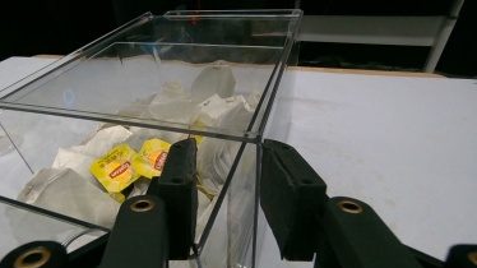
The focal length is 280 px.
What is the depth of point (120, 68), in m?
0.248
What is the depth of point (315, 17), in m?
1.580
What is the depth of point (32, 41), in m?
1.402
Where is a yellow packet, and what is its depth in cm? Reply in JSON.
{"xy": [153, 151], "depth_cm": 16.6}
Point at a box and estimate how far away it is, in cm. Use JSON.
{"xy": [149, 61], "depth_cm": 28.8}
